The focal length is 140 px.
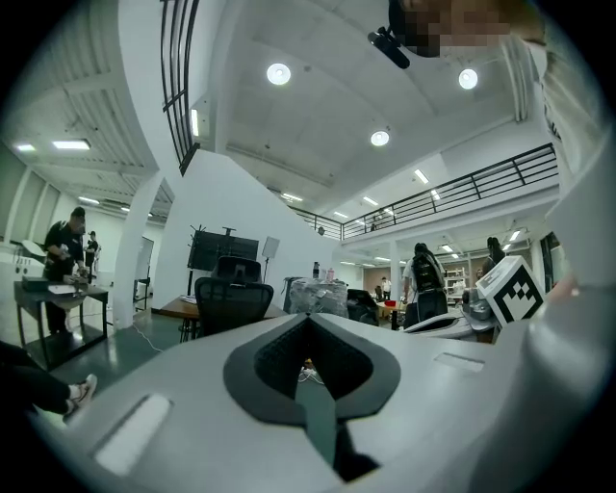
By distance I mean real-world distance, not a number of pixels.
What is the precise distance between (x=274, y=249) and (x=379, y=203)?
717.2 centimetres

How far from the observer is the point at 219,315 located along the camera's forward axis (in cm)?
79.4

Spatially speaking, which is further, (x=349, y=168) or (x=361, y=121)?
(x=349, y=168)

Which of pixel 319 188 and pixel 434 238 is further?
pixel 319 188

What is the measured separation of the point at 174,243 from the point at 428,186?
30.578 feet

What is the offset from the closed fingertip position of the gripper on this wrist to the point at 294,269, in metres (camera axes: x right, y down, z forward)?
(-0.317, 0.544, 3.066)

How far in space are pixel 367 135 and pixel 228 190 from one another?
4.797 metres

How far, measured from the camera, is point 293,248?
10.784 ft

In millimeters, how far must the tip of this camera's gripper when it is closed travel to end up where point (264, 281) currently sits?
2876

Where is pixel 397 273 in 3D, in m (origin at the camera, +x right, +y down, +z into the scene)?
(2.633, 0.936, 3.837)

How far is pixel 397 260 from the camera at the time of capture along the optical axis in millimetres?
3933

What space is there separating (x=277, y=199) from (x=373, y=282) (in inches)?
277.68

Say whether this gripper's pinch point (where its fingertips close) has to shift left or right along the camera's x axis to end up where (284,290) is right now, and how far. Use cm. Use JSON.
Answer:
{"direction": "left", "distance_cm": 47.1}

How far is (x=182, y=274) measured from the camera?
2.048 metres

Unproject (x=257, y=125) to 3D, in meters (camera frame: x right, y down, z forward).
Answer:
(-1.800, -4.177, 4.190)

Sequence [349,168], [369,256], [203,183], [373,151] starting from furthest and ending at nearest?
1. [369,256]
2. [349,168]
3. [373,151]
4. [203,183]

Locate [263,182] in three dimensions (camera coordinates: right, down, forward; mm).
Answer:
(-2359, -3173, 7157)

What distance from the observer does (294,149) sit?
17.228 ft

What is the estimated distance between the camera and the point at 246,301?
865 mm

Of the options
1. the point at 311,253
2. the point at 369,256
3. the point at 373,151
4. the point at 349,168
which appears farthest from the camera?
the point at 369,256

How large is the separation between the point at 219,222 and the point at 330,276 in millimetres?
2273

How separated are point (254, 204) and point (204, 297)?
2.583 meters

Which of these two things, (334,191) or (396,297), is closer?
(396,297)

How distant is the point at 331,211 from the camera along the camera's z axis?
878.0 cm

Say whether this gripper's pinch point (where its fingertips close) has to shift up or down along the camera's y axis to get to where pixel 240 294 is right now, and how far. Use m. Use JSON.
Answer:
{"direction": "down", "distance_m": 0.274}

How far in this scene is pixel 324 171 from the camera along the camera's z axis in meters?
6.267

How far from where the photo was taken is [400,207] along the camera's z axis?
4.626m
